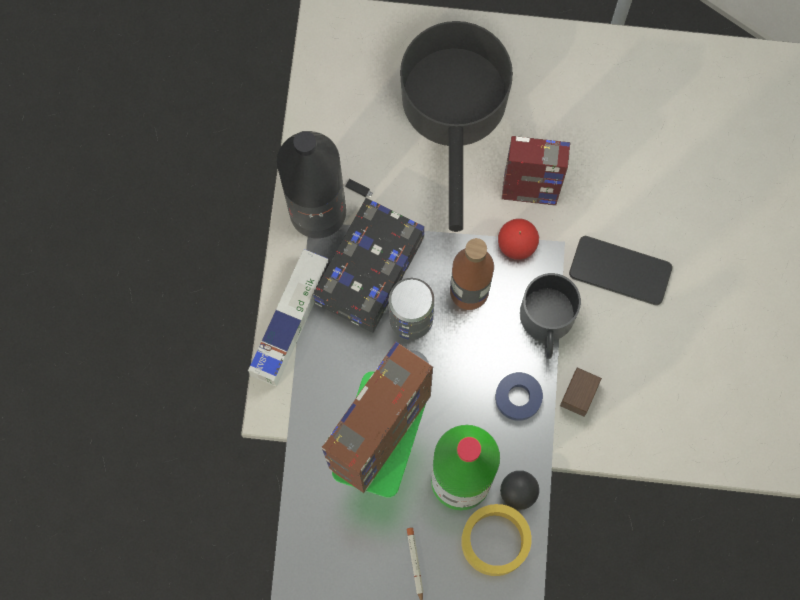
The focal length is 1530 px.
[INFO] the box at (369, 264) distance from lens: 2.3 m
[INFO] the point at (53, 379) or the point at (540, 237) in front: the point at (540, 237)
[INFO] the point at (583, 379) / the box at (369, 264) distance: 0.4 m
